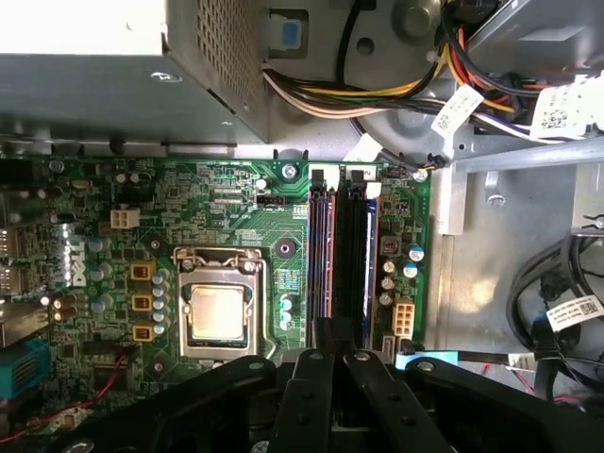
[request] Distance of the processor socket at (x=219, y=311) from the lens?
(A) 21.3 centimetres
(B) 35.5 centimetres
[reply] A
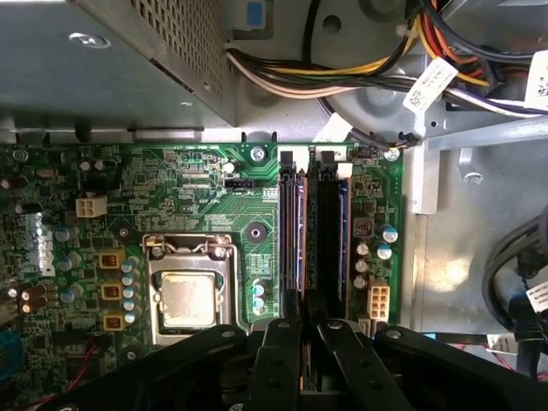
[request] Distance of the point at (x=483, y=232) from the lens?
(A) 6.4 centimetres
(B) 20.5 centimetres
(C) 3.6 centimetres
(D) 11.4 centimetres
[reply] B
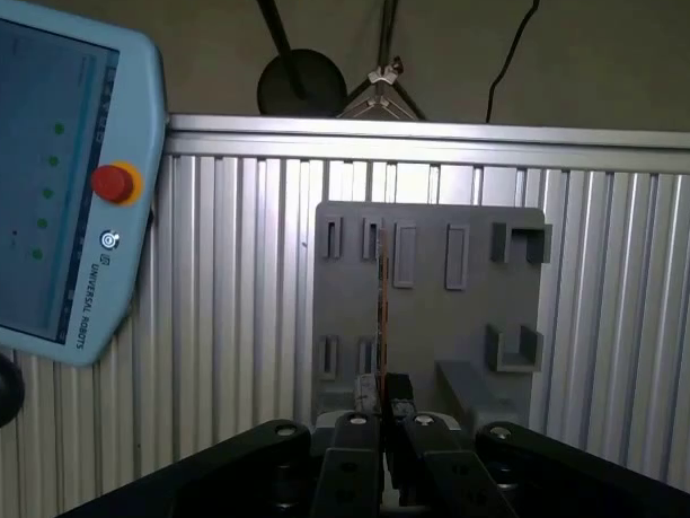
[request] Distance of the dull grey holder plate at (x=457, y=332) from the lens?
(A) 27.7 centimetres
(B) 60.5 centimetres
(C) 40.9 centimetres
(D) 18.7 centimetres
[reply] C
